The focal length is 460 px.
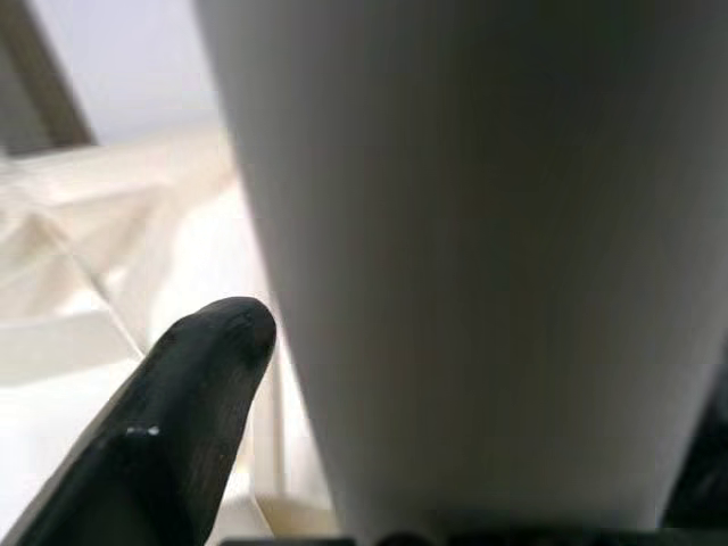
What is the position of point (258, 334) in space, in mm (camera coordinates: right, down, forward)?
(-20, 13, 87)

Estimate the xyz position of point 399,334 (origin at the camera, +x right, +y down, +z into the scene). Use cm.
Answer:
(0.4, 0.8, 5.3)

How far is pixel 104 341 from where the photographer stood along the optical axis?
0.733 ft

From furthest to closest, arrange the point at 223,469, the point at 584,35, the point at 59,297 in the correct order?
the point at 59,297, the point at 223,469, the point at 584,35

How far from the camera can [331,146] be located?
0.05 metres

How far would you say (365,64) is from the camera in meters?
0.04

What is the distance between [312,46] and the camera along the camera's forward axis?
0.05 metres

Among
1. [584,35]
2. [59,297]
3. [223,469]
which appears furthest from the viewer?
[59,297]

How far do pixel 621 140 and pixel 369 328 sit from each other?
0.03 metres

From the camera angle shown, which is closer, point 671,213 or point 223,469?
point 671,213

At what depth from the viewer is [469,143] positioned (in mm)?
44

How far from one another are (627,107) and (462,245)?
19 mm

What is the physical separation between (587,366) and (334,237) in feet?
0.10

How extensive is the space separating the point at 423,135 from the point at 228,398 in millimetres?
53

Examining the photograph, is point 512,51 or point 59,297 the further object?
point 59,297

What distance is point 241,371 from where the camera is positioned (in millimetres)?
79

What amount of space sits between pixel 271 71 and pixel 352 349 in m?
0.04

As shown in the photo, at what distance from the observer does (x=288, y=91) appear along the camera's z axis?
61 millimetres

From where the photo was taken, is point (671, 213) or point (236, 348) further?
point (236, 348)

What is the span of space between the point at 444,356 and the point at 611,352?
18 millimetres

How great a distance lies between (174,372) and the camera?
65 millimetres

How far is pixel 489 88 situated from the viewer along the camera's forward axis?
0.04 metres

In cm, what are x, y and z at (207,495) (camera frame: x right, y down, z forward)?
(-2.3, 3.4, 6.7)
